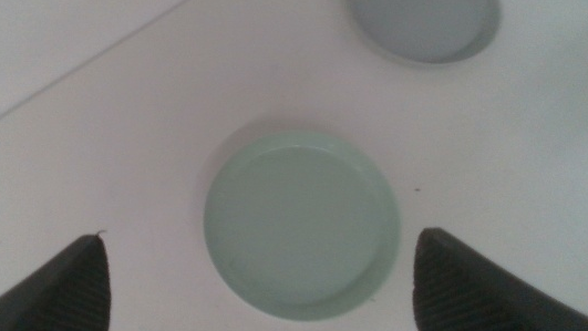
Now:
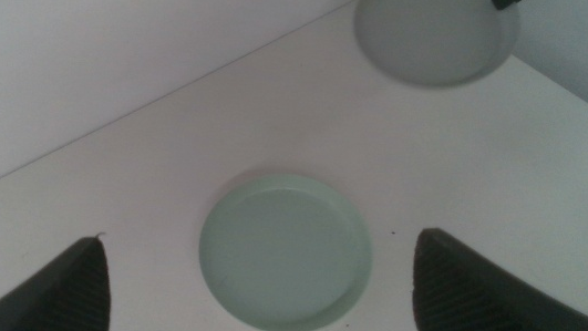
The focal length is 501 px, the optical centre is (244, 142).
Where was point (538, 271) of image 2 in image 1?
[573, 226]
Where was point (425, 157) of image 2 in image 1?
[449, 97]
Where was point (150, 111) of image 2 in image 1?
[123, 49]
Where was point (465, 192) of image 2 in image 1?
[494, 137]
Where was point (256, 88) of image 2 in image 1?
[249, 14]
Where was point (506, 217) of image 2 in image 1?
[539, 165]
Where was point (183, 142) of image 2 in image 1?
[168, 88]
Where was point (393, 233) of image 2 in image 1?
[418, 190]
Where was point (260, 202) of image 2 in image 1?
[268, 161]
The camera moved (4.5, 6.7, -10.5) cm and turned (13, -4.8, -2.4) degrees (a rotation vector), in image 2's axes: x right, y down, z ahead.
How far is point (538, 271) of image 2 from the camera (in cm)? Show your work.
Same point in image 1: (573, 226)
Lens distortion: small
With the camera's turn undone = (573, 226) rotated by (-13, 4.8, 2.4) degrees = (658, 377)
Disparity in x = 658 - 538 = 120 px
Pixels from centre = 658 - 244 = 414 px
Depth = (focal length * move right - pixels from centre * move ahead) / disparity = (501 * 4.5 - 414 * (-10.5)) / 120 = (2254.5 - (-4347)) / 120 = 6601.5 / 120 = 55.0 cm
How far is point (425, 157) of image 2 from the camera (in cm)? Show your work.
Same point in image 1: (449, 97)
Lens distortion: small
With the camera's turn undone = (449, 97) rotated by (-13, 4.8, 2.4) degrees = (501, 222)
Disparity in x = 501 - 425 = 76 px
Pixels from centre = 501 - 244 = 257 px
Depth = (focal length * move right - pixels from centre * move ahead) / disparity = (501 * 4.5 - 257 * (-10.5)) / 76 = (2254.5 - (-2698.5)) / 76 = 4953 / 76 = 65.2 cm
